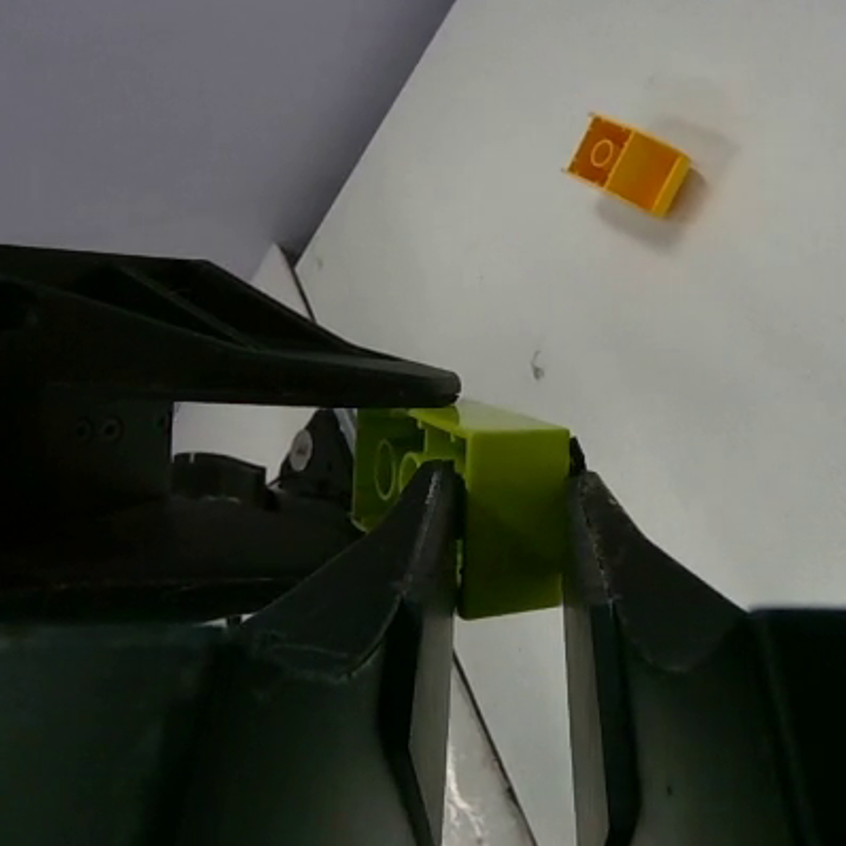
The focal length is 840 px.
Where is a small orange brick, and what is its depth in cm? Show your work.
Position in the image: (628, 164)
Endpoints: (581, 139), (682, 191)
Span in the image = √((682 − 581)² + (191 − 139)²) = 114 px
Actual span ≈ 5.6 cm
Distance from the camera = focal length × actual span ÷ span in the image = 840 × 5.6 ÷ 114 = 41.3 cm
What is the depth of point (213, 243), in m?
0.71
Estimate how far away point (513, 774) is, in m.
0.41
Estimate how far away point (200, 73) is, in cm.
61.2
